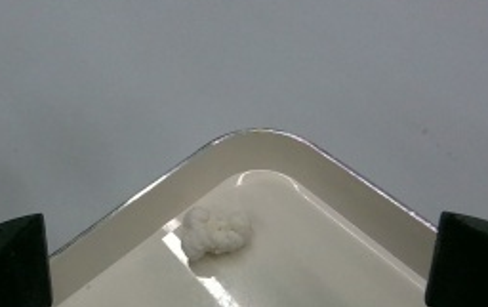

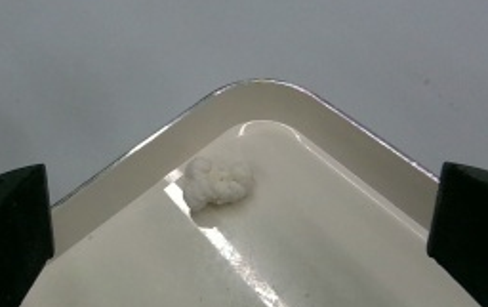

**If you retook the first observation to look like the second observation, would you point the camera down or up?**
down

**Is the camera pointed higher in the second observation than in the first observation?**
no

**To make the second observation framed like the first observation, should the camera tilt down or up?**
up

